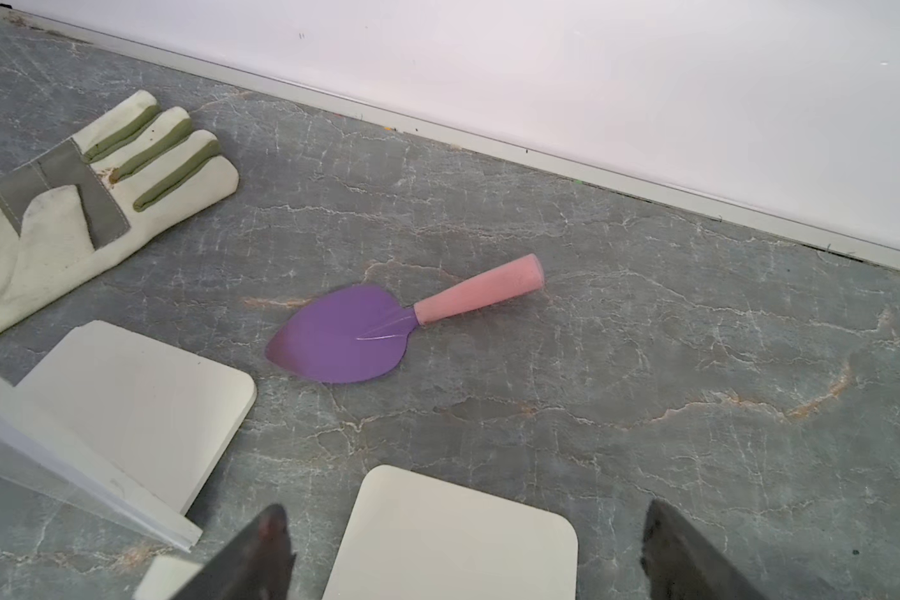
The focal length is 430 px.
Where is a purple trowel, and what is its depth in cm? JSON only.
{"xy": [340, 343], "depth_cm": 32.0}
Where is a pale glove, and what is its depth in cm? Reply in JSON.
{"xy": [43, 229], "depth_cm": 34.4}
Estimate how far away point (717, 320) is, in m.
0.36
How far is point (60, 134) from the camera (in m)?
0.40
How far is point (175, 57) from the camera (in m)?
0.43
